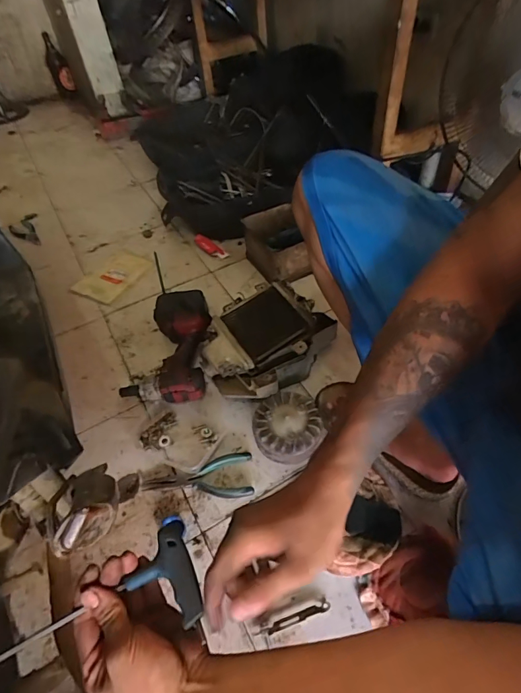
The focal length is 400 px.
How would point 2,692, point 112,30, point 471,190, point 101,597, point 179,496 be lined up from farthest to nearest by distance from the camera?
point 112,30
point 471,190
point 179,496
point 2,692
point 101,597

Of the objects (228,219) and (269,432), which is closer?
(269,432)

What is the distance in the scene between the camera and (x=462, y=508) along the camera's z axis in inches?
25.95

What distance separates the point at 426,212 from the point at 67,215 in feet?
4.697

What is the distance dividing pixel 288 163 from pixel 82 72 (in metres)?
1.434

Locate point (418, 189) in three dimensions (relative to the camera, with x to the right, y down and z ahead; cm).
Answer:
(18.2, -18.0, 45.1)

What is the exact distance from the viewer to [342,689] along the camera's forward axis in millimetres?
282

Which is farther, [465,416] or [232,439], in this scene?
[232,439]

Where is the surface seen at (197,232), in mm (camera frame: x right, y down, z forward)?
(-195, -357, 1253)

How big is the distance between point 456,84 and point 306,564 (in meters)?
1.286

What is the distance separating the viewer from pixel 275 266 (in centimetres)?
105.1

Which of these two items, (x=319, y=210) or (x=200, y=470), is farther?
(x=200, y=470)

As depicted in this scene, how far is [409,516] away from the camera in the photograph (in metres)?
0.669

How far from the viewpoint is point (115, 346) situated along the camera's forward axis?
981mm

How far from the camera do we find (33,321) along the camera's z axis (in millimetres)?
600

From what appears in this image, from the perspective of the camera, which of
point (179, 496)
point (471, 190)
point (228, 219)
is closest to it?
point (179, 496)

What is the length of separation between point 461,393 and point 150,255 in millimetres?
1066

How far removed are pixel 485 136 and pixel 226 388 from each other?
97.9 centimetres

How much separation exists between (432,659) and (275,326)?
2.111ft

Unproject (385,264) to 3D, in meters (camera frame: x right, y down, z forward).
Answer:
(0.143, -0.094, 0.452)

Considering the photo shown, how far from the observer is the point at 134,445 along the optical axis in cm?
78.9

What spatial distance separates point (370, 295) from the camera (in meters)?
0.462

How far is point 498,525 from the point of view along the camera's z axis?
13.65 inches
